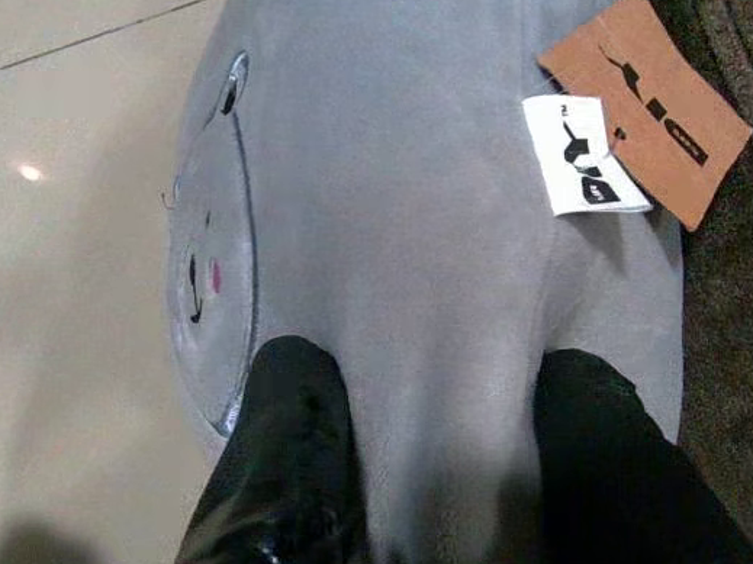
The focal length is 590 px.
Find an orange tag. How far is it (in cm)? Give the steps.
Pixel: (676, 137)
Edges: (588, 23), (716, 188)
Size in the image = sqrt((716 - 588)^2 + (188 - 23)^2) = 209 px
Physical size ≈ 4.0 cm
Distance = focal length * physical size / size in the image = 590 * 4.0 / 209 = 11.3 cm
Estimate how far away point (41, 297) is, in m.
0.497
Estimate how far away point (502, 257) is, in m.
0.082
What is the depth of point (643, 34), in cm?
11.3
